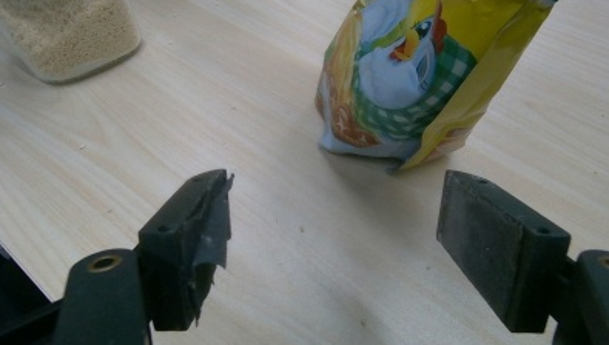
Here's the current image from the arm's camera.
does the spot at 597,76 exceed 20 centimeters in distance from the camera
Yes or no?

Yes

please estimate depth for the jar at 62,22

18.3 centimeters

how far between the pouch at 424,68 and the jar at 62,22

19.5 centimeters

